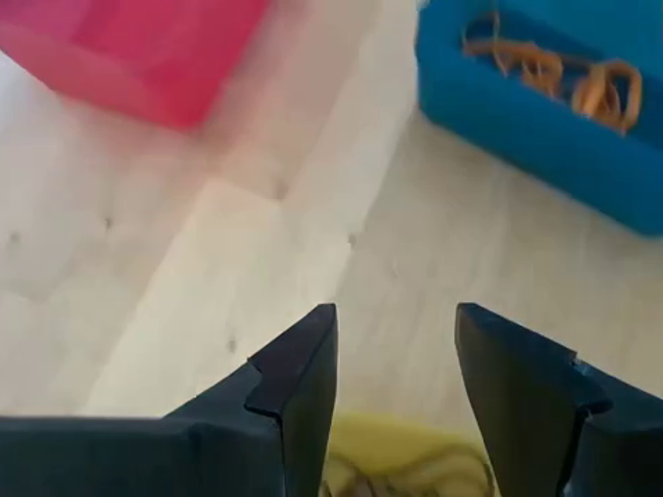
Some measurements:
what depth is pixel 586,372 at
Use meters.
About 0.068m.

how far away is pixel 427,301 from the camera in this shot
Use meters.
The camera is 0.235m from pixel 427,301.

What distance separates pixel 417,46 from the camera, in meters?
I'd say 0.221m.

